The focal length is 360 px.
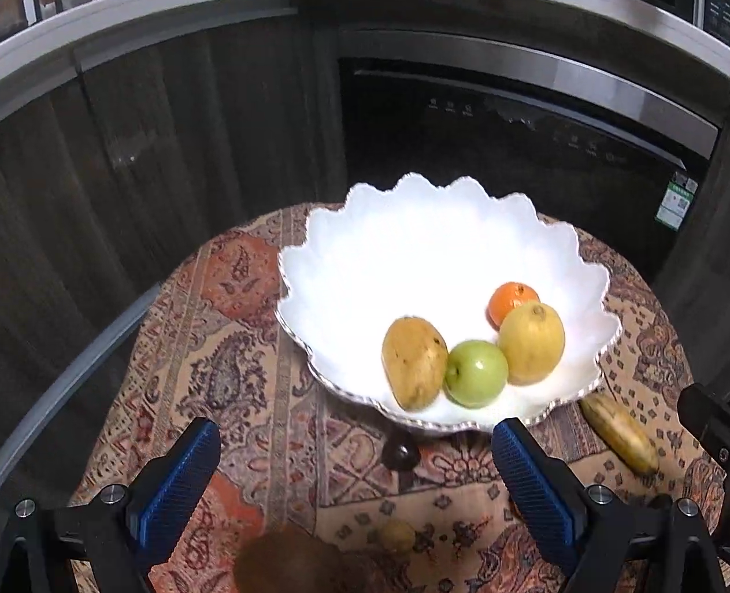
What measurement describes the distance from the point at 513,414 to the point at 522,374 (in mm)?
32

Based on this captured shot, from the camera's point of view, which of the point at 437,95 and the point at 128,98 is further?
the point at 437,95

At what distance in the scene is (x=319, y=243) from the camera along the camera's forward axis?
0.325 m

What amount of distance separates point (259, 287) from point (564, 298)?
0.999 ft

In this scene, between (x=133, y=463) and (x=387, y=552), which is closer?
(x=387, y=552)

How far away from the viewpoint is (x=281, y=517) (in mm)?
201

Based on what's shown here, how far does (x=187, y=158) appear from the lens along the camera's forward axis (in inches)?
16.23

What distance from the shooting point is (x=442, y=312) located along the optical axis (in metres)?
0.323

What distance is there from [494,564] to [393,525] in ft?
0.252

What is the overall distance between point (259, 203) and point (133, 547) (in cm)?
57.8

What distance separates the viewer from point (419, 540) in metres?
0.191

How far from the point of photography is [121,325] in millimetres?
407

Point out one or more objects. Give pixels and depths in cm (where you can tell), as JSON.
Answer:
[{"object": "white scalloped bowl", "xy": [418, 241], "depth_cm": 37.2}, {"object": "kiwi", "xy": [286, 571], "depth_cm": 14.2}, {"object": "tangerine", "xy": [513, 299]}, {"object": "lemon", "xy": [532, 343], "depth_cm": 23.0}, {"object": "mango", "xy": [413, 362], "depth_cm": 23.5}, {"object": "small yellow fruit", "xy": [399, 536], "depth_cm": 17.8}]

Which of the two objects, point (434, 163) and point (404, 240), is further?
point (434, 163)

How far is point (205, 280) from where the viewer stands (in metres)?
0.371

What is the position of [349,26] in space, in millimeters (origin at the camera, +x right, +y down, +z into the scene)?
(-22, -441, 456)

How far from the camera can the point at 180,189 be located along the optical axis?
16.68 inches

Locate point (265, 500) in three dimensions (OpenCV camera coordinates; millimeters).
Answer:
(-68, 140, 208)
